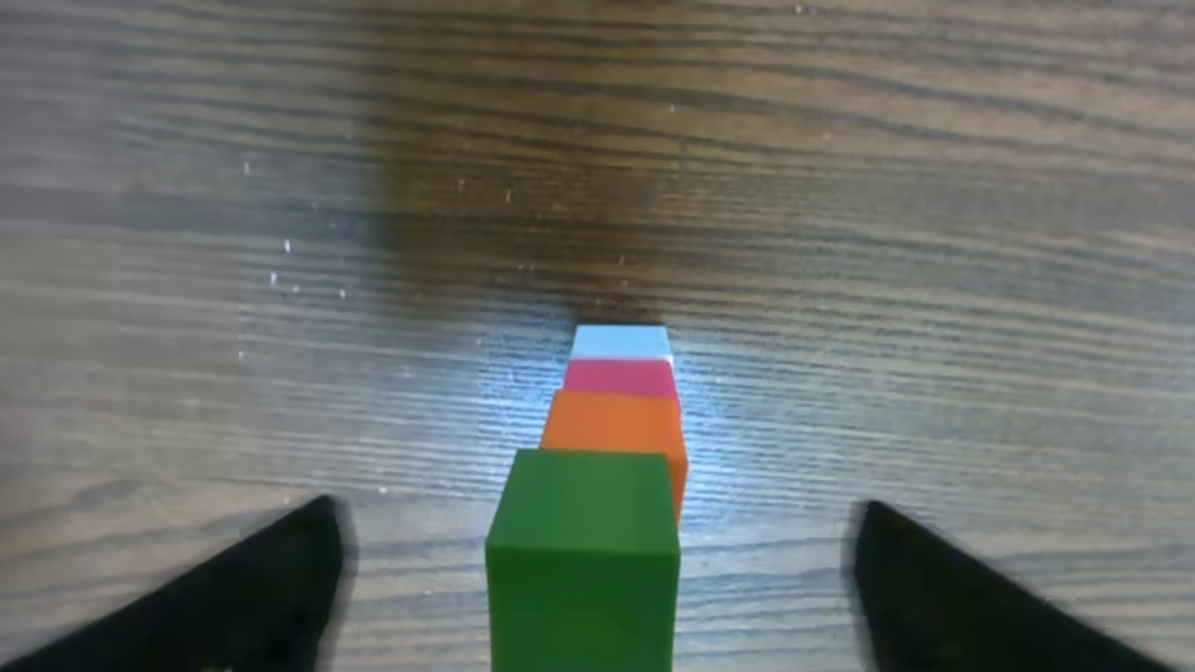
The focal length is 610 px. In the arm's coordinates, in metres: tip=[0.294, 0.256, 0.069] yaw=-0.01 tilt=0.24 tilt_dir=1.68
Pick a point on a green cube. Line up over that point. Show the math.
Green cube: pixel (583, 547)
Where the gripper would land: (596, 530)
Gap right in the picture ≈ -0.001 m
Gap up in the picture ≈ 0.007 m (as if seen from straight overhead; perspective puts the point's pixel below the landing spot)
Picture right, in the arm's axes = (cos(yaw), sin(yaw)) = (cos(-0.01), sin(-0.01)) = (1.000, -0.010)
Picture up, in the arm's axes = (-sin(yaw), cos(yaw)) = (0.010, 1.000)
Move = gap right × picture right + gap up × picture up = -0.001 × (1.000, -0.010) + 0.007 × (0.010, 1.000) = (-0.001, 0.007) m
Goal = tip + move = (0.294, 0.256) + (-0.001, 0.007) = (0.293, 0.263) m
Distance to move = √((-0.001)² + 0.007²) = 0.007 m
Lined up already (within 0.02 m)? 0.007 < 0.02, so yes
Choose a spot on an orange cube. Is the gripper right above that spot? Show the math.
Orange cube: pixel (600, 420)
Where the gripper would land: (596, 530)
Gap right in the picture ≈ 0.000 m
Gap up in the picture ≈ 0.011 m
Picture right, in the arm's axes = (cos(yaw), sin(yaw)) = (cos(-0.01), sin(-0.01)) = (1.000, -0.010)
Picture up, in the arm's axes = (-sin(yaw), cos(yaw)) = (0.010, 1.000)
Move = gap right × picture right + gap up × picture up = 0.000 × (1.000, -0.010) + 0.011 × (0.010, 1.000) = (0.000, 0.011) m
Goal = tip + move = (0.294, 0.256) + (0.000, 0.011) = (0.294, 0.267) m
Distance to move = √(0.000² + 0.011²) = 0.011 m
Lined up (within 0.02 m)? 0.011 < 0.02, so yes
